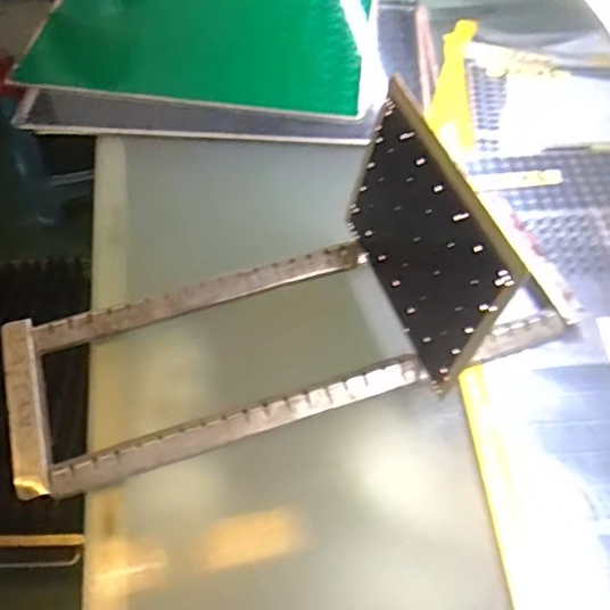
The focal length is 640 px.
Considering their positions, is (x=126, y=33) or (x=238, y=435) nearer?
(x=238, y=435)

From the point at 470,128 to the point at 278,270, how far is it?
33.6 cm

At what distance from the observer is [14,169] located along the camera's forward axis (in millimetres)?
1643

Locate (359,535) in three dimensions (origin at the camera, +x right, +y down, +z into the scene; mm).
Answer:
(55, 236, 655)

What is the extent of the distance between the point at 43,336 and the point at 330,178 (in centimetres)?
42.0

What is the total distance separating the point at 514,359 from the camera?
635 mm

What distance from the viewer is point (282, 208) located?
2.878ft

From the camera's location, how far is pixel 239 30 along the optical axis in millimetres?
1066

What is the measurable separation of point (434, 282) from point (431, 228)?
4.7 centimetres

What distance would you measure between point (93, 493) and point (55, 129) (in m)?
0.497

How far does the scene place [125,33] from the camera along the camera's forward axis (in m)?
1.147

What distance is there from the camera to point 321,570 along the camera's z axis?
65.7 cm

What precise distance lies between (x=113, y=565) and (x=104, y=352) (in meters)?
0.205

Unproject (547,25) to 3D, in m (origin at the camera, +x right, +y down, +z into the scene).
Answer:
(0.359, -0.413, 0.947)

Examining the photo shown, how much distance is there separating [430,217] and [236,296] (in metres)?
0.223

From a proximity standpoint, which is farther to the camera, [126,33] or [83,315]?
[126,33]

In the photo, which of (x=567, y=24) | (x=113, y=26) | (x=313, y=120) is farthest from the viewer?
(x=113, y=26)

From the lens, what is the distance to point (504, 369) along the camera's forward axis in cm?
62.7

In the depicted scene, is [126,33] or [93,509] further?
[126,33]

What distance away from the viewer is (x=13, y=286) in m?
1.294

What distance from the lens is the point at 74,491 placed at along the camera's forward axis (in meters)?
0.543

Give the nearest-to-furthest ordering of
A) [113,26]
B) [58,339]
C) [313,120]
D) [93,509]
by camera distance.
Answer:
1. [93,509]
2. [58,339]
3. [313,120]
4. [113,26]

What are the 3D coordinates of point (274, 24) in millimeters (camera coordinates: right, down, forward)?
(-48, -444, 1013)
